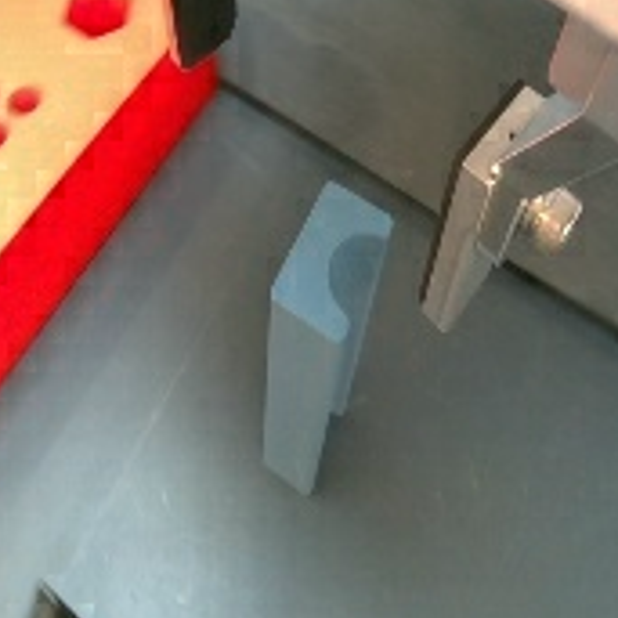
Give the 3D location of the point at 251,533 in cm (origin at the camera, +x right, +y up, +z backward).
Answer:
(-2.4, -6.8, -23.2)

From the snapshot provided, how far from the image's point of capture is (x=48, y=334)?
0.257 m

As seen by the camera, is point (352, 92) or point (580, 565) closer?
point (580, 565)

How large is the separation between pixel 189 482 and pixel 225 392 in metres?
0.034

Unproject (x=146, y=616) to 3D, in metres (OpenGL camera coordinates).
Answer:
(-0.062, -0.087, -0.216)

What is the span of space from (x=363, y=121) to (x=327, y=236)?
0.481ft

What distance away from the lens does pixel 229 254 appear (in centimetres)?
28.4

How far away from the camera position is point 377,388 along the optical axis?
0.860ft

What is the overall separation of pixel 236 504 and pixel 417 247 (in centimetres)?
13.4

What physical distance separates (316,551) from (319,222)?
0.111 meters

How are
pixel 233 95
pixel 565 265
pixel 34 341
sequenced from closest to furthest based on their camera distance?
pixel 34 341
pixel 565 265
pixel 233 95

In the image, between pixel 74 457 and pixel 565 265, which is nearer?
pixel 74 457

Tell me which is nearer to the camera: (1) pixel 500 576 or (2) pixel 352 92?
(1) pixel 500 576

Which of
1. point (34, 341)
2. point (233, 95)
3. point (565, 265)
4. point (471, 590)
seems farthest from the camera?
point (233, 95)

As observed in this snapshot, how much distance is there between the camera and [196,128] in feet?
1.035

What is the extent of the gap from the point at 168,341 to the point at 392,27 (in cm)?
16.5

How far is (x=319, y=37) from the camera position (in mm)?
300

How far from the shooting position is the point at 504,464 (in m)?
0.253

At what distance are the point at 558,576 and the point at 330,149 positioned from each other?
7.49 inches

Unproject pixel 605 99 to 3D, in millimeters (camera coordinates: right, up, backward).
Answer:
(46, 24, -87)

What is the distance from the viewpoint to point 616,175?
0.266m

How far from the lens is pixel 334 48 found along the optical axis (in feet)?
0.981

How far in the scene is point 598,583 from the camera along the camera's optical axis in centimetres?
23.7
